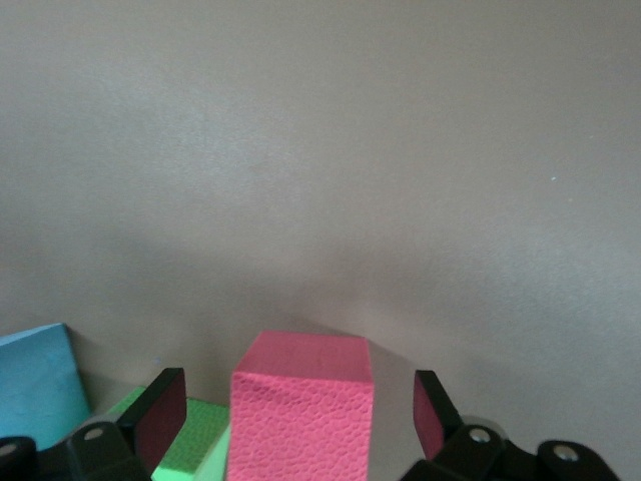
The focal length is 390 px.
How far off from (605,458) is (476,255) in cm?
13.6

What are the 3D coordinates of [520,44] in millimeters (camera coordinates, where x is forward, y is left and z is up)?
(200, -102, 104)

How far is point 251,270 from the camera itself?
0.22 meters

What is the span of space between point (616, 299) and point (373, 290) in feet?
0.43

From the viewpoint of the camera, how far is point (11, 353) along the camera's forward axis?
192 millimetres

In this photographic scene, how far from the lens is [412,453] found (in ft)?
0.73

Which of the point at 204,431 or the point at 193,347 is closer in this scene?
the point at 204,431

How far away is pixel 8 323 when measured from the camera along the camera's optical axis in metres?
0.23

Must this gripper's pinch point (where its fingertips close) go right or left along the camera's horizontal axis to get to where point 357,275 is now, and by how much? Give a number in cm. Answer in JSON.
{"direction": "right", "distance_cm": 2.9}

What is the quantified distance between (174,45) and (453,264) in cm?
19.4

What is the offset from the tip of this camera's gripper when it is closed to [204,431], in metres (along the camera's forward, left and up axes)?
(0.038, 0.052, -0.036)

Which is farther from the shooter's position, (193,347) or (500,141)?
(193,347)

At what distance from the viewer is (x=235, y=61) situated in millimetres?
210

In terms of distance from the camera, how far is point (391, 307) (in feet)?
0.71

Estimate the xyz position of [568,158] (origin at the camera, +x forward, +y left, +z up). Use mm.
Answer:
(204, -129, 45)

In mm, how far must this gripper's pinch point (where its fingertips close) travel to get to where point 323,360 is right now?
22

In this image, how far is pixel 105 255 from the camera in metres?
0.22

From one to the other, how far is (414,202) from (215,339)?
13.6 cm

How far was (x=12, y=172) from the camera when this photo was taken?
0.22 metres

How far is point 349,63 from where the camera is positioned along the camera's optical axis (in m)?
0.21

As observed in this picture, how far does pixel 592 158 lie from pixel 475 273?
0.279 feet

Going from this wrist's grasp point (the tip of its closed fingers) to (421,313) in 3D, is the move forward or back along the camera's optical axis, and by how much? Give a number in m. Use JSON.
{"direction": "forward", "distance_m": 0.051}

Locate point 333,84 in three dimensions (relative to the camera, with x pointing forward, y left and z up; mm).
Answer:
(208, -5, 86)

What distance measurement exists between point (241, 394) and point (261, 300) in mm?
65
